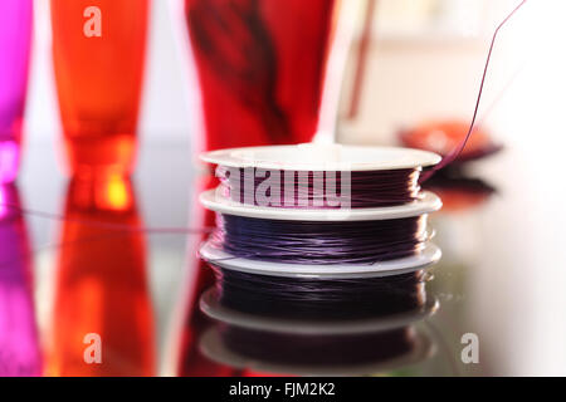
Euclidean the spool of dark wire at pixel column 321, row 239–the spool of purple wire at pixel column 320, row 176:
1.5 centimeters
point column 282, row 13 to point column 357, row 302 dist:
14.8 centimeters
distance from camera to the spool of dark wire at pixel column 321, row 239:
30.0 centimeters
